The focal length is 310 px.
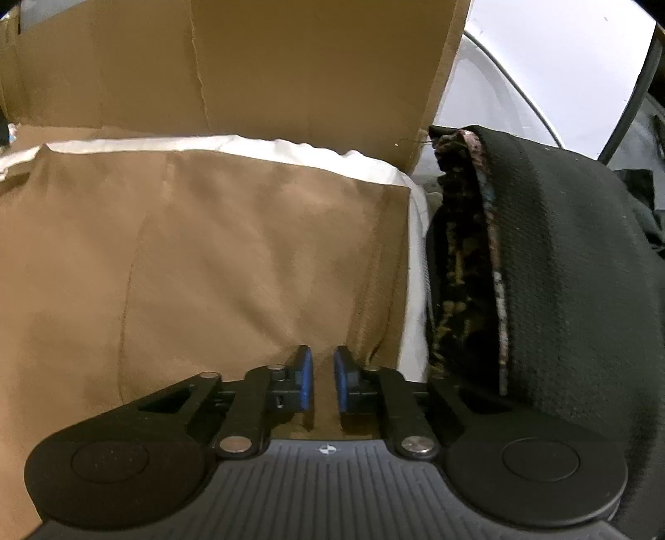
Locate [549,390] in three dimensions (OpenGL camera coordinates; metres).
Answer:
(0.067, -0.033, -0.070)

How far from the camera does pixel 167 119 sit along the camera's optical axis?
0.30m

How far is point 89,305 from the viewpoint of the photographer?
14.5 cm

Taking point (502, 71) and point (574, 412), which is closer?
point (574, 412)

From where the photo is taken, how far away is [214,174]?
0.22 m

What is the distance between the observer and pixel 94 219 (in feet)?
0.62

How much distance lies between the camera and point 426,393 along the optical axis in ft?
0.28

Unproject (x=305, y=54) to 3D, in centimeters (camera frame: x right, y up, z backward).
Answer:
(-1.8, 19.3, -21.1)

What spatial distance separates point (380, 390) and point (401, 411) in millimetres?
16

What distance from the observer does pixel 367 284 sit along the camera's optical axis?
0.18m

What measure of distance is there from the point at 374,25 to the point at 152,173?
22.1 cm

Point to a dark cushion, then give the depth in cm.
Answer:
(561, 270), 8.8 cm

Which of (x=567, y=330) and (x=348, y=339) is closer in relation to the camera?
(x=567, y=330)

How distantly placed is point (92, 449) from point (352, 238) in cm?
18.3

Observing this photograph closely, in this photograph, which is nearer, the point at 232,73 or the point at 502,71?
the point at 502,71

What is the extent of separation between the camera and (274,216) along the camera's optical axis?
203 mm

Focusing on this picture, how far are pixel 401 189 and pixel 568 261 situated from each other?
0.531 feet

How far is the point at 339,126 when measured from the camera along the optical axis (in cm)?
26.1
